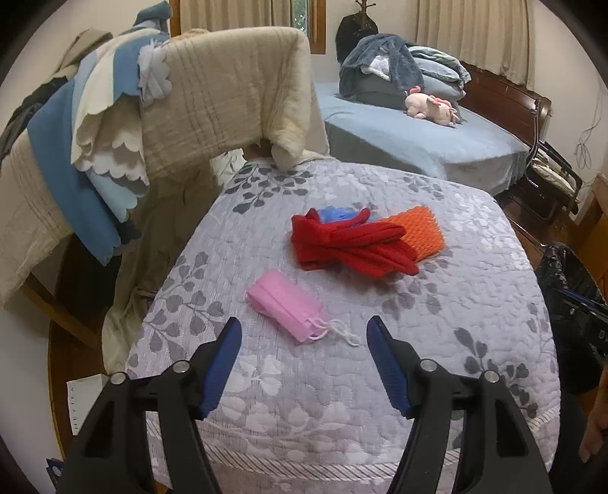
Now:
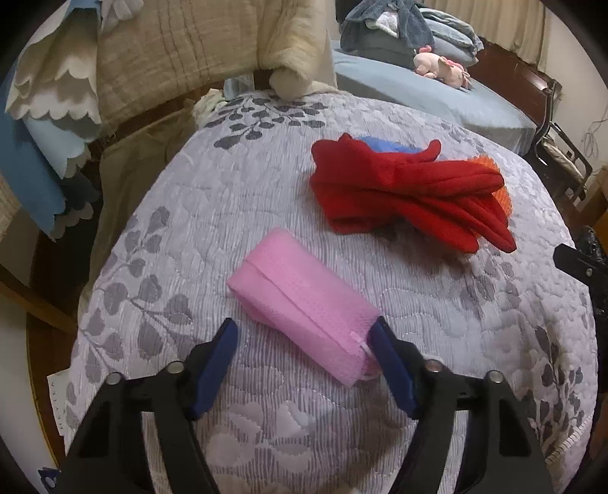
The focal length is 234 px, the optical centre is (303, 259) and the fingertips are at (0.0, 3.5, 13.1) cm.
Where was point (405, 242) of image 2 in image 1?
[347, 273]
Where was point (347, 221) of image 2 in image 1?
[309, 263]
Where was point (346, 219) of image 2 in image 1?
[308, 261]
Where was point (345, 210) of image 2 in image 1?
[307, 257]
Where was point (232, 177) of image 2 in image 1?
[246, 235]
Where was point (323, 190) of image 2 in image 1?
[297, 244]
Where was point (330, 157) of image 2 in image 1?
[298, 226]
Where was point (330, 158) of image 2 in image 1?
[298, 227]
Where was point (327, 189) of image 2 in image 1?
[299, 244]
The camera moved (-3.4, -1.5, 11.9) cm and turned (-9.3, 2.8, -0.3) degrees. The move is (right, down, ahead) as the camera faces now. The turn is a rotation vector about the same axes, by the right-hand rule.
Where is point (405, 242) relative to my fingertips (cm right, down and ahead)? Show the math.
Same point in image 1: (347, 273)
Lens distortion: too large to triangulate
Depth ≈ 15.6 cm
Right of the camera ≈ 7.3 cm
Down from the camera ≈ -1.2 cm
Offset = (right, down, depth) − fingertips = (7.3, -1.2, 15.6) − (0.0, 3.5, 13.1) = (7.3, -4.7, 2.5) cm
Between the fingers? no
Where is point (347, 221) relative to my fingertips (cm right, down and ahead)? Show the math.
Same point in image 1: (309, 263)
Lens distortion: small
Corrected for the turn = (309, 263) rotated by (9.3, -2.8, 0.3) degrees = (298, 225)
Shift in x = 298 − 347 = -49 px
Pixels from centre = 298 − 303 = -5 px
Depth = (focal length × move right − pixels from centre × move ahead) ÷ shift = (234 × (-3.4) − (-5) × 11.9) ÷ (-49) = (-795.6 − (-59.5)) ÷ (-49) = -736.1 ÷ (-49) = 15.0 cm
Right of the camera = (x − centre x) × depth ÷ focal length = (347 − 303) × 15.0 ÷ 234 = 2.8 cm
Down from the camera = (y − centre y) × depth ÷ focal length = (221 − 259) × 15.0 ÷ 234 = -2.4 cm
Offset = (right, down, depth) − fingertips = (2.8, -2.4, 15.0) − (0.0, 3.5, 13.1) = (2.8, -5.9, 1.9) cm
Between the fingers? no
